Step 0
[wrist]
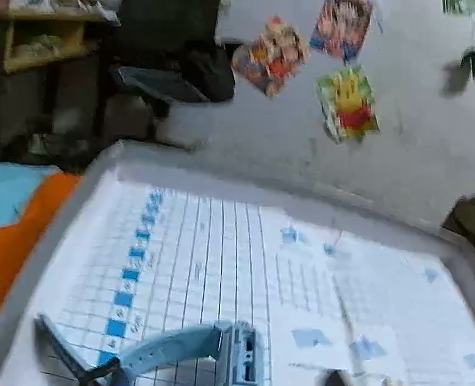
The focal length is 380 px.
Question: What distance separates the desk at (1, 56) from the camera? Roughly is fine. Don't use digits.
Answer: twenty-eight inches

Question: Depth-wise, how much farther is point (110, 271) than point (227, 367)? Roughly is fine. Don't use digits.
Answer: three inches

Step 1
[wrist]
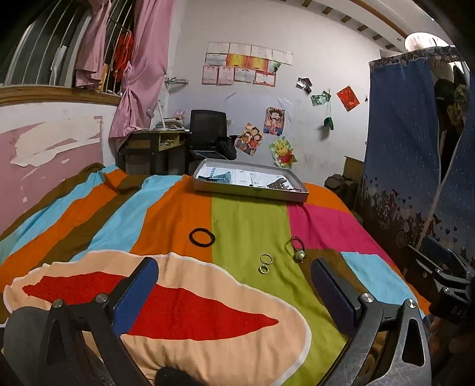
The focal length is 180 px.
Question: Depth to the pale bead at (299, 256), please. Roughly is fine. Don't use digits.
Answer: sixteen inches

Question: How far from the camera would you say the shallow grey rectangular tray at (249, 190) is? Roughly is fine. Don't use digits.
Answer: twenty inches

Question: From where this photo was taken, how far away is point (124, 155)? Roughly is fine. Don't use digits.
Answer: forty-six inches

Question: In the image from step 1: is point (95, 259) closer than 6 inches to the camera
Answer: no

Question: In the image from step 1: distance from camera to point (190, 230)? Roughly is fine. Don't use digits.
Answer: sixteen inches

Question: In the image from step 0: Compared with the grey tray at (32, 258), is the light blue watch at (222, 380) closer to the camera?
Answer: yes

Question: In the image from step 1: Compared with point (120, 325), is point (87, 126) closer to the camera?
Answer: no

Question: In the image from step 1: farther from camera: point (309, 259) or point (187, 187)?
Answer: point (187, 187)

